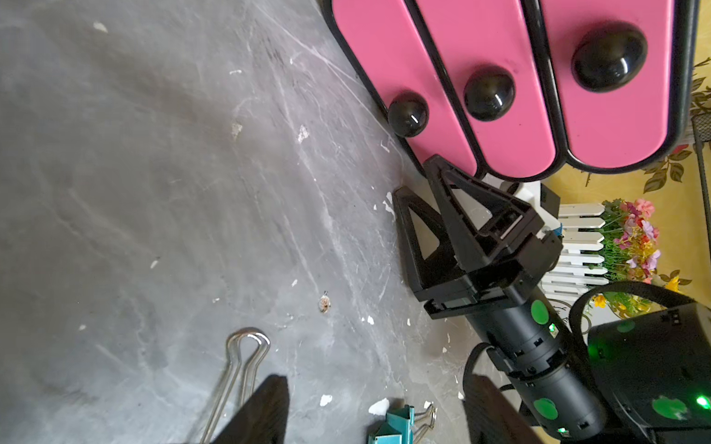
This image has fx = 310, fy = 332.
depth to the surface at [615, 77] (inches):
5.7
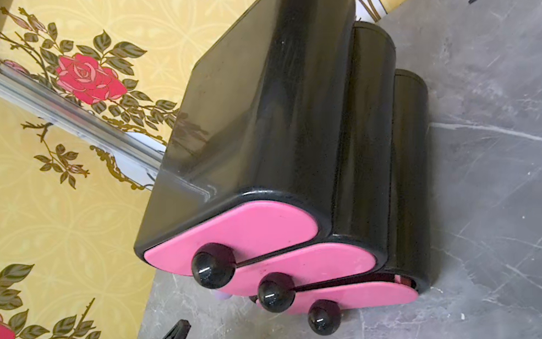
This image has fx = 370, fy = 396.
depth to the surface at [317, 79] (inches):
9.7
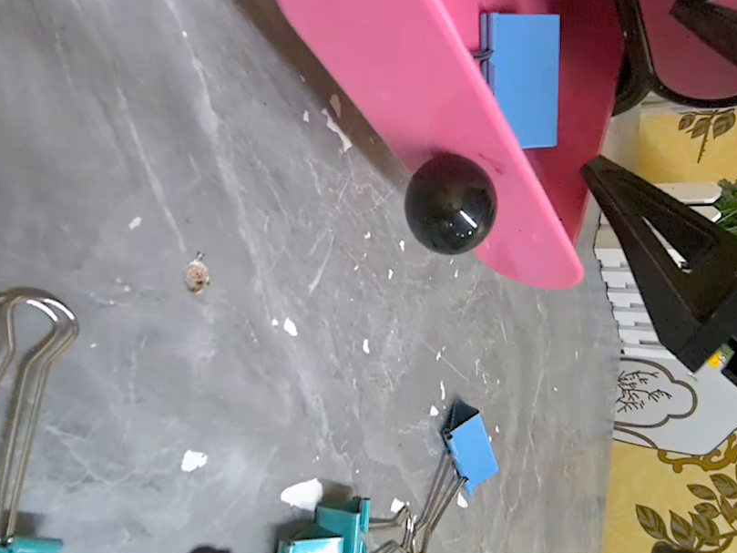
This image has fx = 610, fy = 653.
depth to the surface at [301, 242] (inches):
10.3
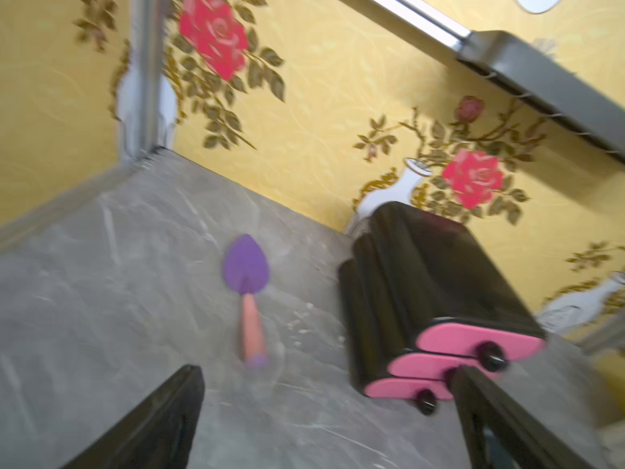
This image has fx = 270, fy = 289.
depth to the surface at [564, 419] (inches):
19.1
